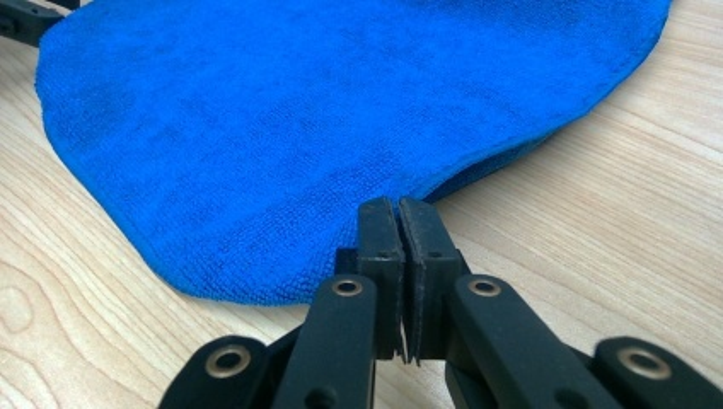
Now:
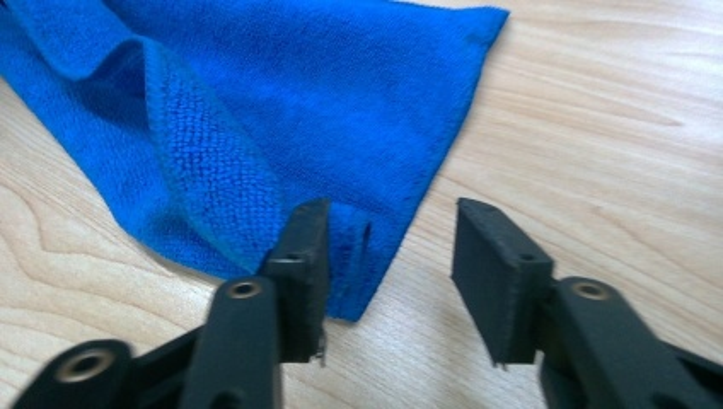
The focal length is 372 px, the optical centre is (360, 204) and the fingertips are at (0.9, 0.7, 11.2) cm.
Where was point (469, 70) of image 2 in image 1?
[660, 8]
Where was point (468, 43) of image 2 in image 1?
out of view
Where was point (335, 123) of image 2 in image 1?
[511, 57]
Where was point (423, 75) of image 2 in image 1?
[607, 13]
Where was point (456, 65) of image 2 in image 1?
[645, 2]
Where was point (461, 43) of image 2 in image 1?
out of view
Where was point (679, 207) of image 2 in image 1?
out of view
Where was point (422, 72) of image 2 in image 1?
[606, 11]
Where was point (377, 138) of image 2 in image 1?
[555, 70]
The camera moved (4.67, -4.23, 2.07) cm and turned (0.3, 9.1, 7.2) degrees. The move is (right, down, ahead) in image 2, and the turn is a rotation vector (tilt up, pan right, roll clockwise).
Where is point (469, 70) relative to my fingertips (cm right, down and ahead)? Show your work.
Match in image 1: (660, 8)
Lens distortion: small
Without the rotation = (660, 8) rotated by (-0.3, -9.1, -7.2) degrees = (549, 1)
Parallax in x = 549 - 469 = 80 px
Pixels from centre = 549 - 360 = 189 px
Depth = (focal length * move right - pixels from centre * move ahead) / parallax = (372 * 4.67 - 189 * 2.07) / 80 = (1737.24 - 391.23) / 80 = 1346.01 / 80 = 16.8 cm
Right of the camera = (x - centre x) * depth / focal length = (469 - 360) * 16.8 / 372 = 4.9 cm
Down from the camera = (y - centre y) * depth / focal length = (70 - 204) * 16.8 / 372 = -6.1 cm
Offset = (right, down, depth) - fingertips = (4.9, -6.1, 16.8) - (0.9, 0.7, 11.2) = (4.0, -6.8, 5.6) cm
Between the fingers? no
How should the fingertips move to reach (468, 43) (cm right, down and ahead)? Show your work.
Match in image 1: out of view, so can't triangulate
Depth by eye ≈ 17.0 cm
Right of the camera = (x - centre x) * depth / focal length = (468 - 360) * 17.0 / 372 = 4.9 cm
Down from the camera = (y - centre y) * depth / focal length = (43 - 204) * 17.0 / 372 = -7.4 cm
Offset = (right, down, depth) - fingertips = (4.9, -7.4, 17.0) - (0.9, 0.7, 11.2) = (4.0, -8.1, 5.8) cm
Between the fingers? no
